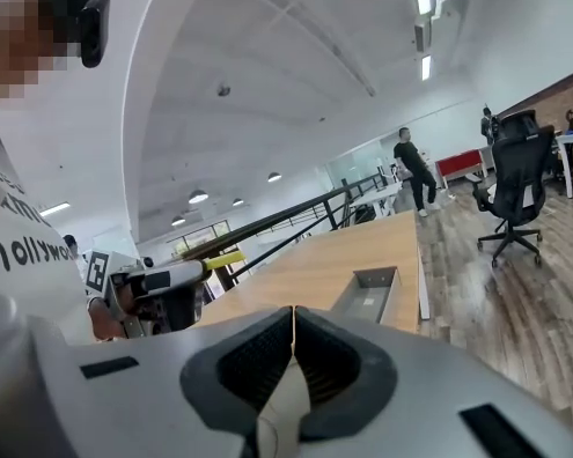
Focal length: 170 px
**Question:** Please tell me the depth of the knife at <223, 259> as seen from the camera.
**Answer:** roughly 211 mm

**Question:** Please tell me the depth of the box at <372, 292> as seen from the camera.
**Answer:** roughly 383 mm

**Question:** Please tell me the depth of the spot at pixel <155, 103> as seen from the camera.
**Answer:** roughly 2233 mm

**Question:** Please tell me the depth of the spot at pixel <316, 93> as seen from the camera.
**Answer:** roughly 3745 mm

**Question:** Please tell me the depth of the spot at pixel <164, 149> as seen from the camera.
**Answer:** roughly 3491 mm

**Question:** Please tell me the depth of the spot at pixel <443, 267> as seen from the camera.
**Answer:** roughly 1308 mm

